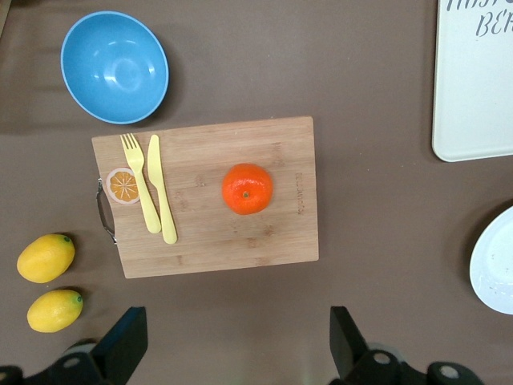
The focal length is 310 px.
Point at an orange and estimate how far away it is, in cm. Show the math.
Position in the image: (246, 184)
Endpoints: (222, 189), (272, 189)
Size in the image = 272 - 222 = 50 px
Real size ≈ 7.1 cm
Distance from the camera = focal length × real size / size in the image = 310 × 7.1 / 50 = 44.0 cm
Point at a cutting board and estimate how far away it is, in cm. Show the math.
Position in the image: (218, 238)
Endpoints: (110, 206), (315, 188)
Size in the image = √((315 - 110)² + (206 - 188)²) = 206 px
Real size ≈ 32.1 cm
Distance from the camera = focal length × real size / size in the image = 310 × 32.1 / 206 = 48.3 cm
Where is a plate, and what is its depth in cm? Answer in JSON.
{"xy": [492, 254], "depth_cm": 54.1}
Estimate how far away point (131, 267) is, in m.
0.513
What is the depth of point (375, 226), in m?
0.526
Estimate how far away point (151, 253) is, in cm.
50.9
